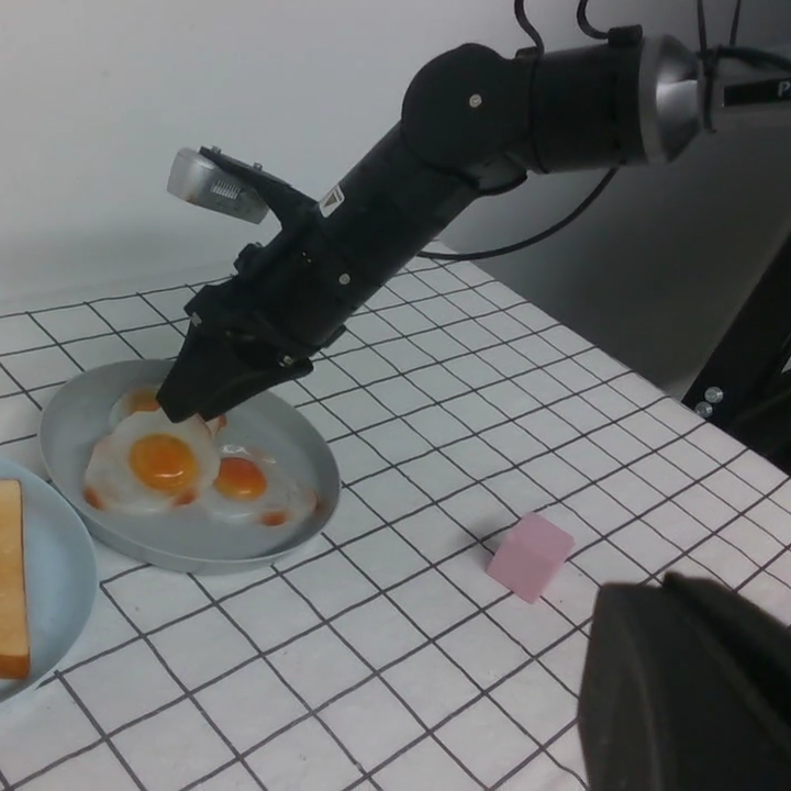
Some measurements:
Please work out how wide the pink block is. I need it in millimeters. A rough figure will do.
Answer: Roughly 39 mm
